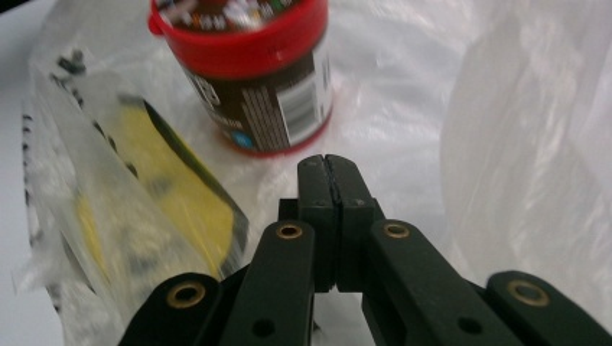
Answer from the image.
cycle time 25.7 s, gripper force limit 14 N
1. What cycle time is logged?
25.7 s
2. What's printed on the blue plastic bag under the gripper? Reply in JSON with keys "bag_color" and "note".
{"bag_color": "clear/whitish", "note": "the plastic under the gripper isn't blue, and no print is readable on it there"}
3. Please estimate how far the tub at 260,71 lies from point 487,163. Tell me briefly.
~0.111 m
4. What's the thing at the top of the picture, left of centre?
It's a round brown container with a red lid and a barcode on its label.
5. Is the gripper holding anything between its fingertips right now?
No, the fingertips are closed together with nothing between them.
